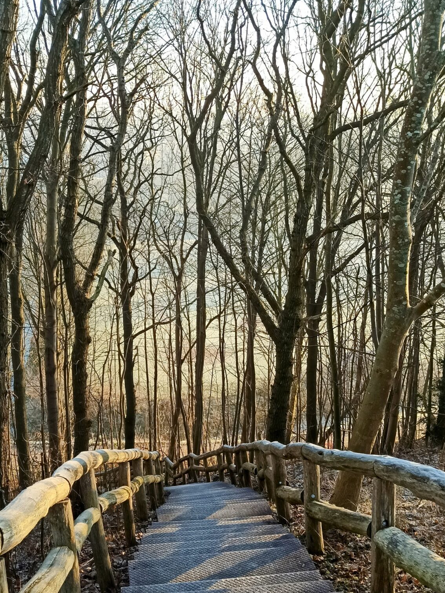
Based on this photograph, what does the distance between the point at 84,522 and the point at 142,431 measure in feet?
114

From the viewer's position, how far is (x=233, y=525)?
22.8 feet

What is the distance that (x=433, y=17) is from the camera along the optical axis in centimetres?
654

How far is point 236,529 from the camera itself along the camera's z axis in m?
6.60

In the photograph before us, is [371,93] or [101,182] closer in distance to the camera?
[371,93]

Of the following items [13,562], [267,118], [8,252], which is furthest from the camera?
[267,118]

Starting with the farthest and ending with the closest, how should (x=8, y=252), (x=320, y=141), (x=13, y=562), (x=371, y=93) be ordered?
(x=371, y=93)
(x=320, y=141)
(x=13, y=562)
(x=8, y=252)

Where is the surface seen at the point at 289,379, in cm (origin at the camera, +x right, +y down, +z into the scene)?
(125, 156, 1141)

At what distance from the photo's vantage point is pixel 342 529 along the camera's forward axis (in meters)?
4.45

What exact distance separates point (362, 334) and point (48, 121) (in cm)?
1337

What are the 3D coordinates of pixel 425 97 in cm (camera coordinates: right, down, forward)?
(205, -200, 661)

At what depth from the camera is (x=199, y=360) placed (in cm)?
1991

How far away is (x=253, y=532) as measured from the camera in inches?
250

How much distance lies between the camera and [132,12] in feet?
37.5

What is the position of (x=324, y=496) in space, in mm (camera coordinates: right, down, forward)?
(1999, 3935, 11792)

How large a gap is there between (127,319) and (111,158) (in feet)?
14.0

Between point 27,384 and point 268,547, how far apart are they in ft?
87.3

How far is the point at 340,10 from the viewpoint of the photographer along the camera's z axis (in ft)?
32.9

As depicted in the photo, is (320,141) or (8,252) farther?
(320,141)

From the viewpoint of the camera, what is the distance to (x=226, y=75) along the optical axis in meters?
16.7

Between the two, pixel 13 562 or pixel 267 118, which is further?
pixel 267 118

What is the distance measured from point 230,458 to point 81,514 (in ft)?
45.0

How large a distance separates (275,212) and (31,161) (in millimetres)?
14603
